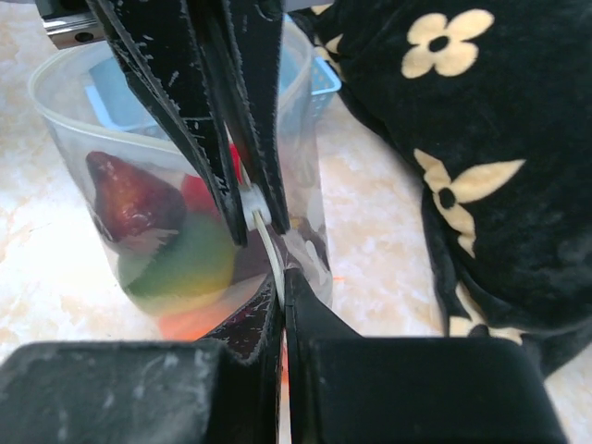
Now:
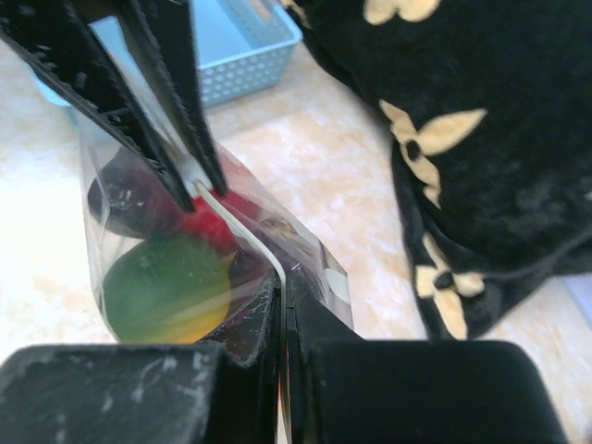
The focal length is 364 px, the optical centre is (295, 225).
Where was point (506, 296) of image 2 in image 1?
[546, 356]
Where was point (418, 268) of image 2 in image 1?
[451, 319]
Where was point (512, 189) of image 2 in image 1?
[554, 240]
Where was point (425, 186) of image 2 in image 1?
[459, 234]
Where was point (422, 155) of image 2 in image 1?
[456, 203]
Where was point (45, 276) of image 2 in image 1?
[73, 295]
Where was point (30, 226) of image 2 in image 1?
[66, 244]
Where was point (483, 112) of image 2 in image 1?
[521, 162]
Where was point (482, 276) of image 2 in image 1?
[520, 331]
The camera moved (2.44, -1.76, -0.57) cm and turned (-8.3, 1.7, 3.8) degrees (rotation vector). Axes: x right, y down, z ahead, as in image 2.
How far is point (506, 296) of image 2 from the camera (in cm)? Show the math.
Same point in image 1: (546, 356)
Lens distortion: small
With the camera's turn undone = (546, 356) rotated by (8.3, -1.7, -3.8) degrees = (528, 282)
Parallax in x = 528 - 506 = 22 px
Pixels from centre = 528 - 295 = 233 px
Depth = (focal length * move right - pixels from centre * move ahead) / parallax = (364 * 2.44 - 233 * (-0.57)) / 22 = (888.16 - (-132.81)) / 22 = 1020.97 / 22 = 46.4 cm
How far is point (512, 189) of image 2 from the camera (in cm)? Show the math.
Same point in image 1: (554, 240)
Lens distortion: small
With the camera's turn undone = (554, 240) rotated by (8.3, -1.7, -3.8) degrees = (539, 171)
Parallax in x = 539 - 512 = 27 px
Pixels from centre = 539 - 295 = 244 px
Depth = (focal length * move right - pixels from centre * move ahead) / parallax = (364 * 2.44 - 244 * (-0.57)) / 27 = (888.16 - (-139.08)) / 27 = 1027.24 / 27 = 38.0 cm
